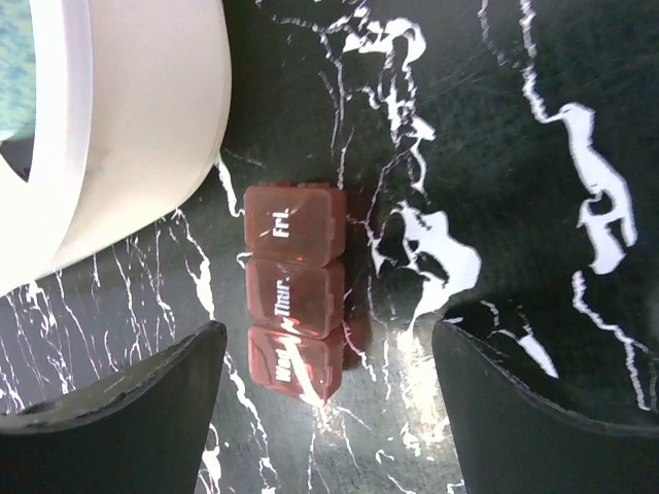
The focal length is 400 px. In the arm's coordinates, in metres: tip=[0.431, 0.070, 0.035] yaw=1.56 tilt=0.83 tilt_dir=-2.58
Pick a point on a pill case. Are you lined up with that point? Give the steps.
Pill case: at (293, 298)
Where the gripper would land if lowered straight down: (328, 303)
Error right in the image: about -0.014 m
Error up in the image: about 0.001 m
Image right, in the arm's axes = (cos(yaw), sin(yaw)) = (cos(1.56), sin(1.56)) = (0.011, 1.000)
Image up, in the arm's axes = (-sin(yaw), cos(yaw)) = (-1.000, 0.011)
Move = error right * image right + error up * image up = -0.014 * (0.011, 1.000) + 0.001 * (-1.000, 0.011) = (-0.001, -0.014) m
New position = tip + move = (0.431, 0.070) + (-0.001, -0.014) = (0.430, 0.056) m
Length of the move = sqrt((-0.001)^2 + (-0.014)^2) = 0.014 m
Lined up (within 0.02 m)? 0.014 < 0.02, so yes
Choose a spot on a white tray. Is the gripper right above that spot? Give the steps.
White tray: at (134, 154)
Where the gripper would land if lowered straight down: (328, 303)
Error right in the image: about -0.049 m
Error up in the image: about 0.054 m
Image right, in the arm's axes = (cos(yaw), sin(yaw)) = (cos(1.56), sin(1.56)) = (0.011, 1.000)
Image up, in the arm's axes = (-sin(yaw), cos(yaw)) = (-1.000, 0.011)
Move = error right * image right + error up * image up = -0.049 * (0.011, 1.000) + 0.054 * (-1.000, 0.011) = (-0.055, -0.048) m
New position = tip + move = (0.431, 0.070) + (-0.055, -0.048) = (0.376, 0.022) m
Length of the move = sqrt((-0.055)^2 + (-0.048)^2) = 0.073 m
Lined up (within 0.02 m)? 0.073 >= 0.02, so no
